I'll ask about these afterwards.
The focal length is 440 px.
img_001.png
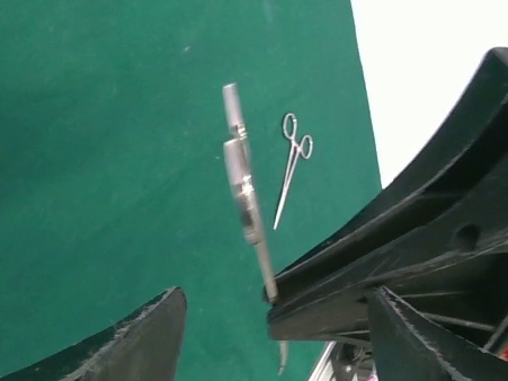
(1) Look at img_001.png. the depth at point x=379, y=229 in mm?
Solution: 147 millimeters
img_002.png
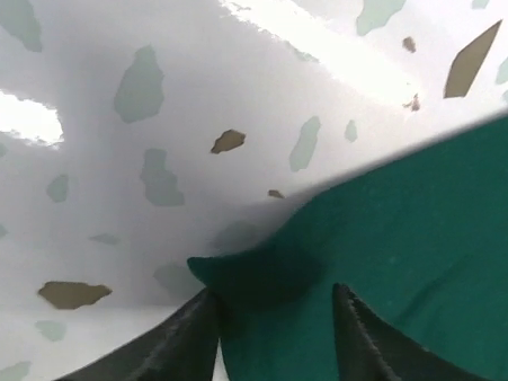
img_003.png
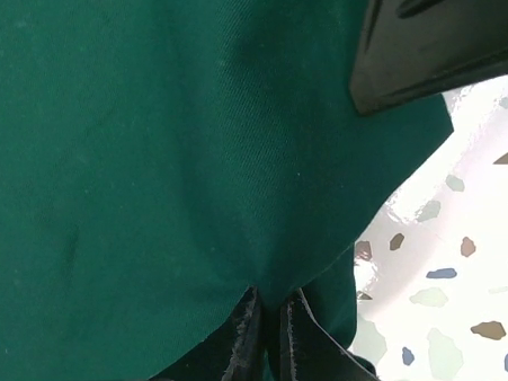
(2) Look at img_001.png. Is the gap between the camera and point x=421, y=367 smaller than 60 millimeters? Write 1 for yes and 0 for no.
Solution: 0
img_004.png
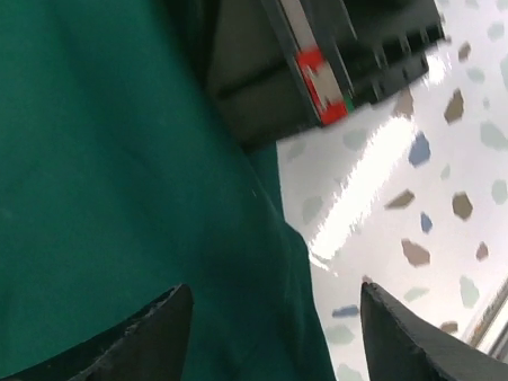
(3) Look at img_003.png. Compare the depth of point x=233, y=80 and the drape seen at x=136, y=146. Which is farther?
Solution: the drape seen at x=136, y=146
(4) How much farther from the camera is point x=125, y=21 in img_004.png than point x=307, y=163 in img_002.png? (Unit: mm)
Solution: 32 millimeters
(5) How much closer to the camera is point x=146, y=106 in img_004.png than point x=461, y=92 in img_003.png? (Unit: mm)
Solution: 42 millimeters
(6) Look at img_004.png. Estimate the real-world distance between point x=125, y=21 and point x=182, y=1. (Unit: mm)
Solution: 22 millimeters
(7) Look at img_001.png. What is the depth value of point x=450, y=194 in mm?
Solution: 138 millimeters
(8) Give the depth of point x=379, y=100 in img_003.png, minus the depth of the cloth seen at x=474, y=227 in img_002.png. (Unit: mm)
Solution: -28 millimeters
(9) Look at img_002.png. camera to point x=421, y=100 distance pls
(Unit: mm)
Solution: 137 millimeters
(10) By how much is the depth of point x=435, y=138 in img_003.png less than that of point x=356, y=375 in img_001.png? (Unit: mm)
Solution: 459 millimeters
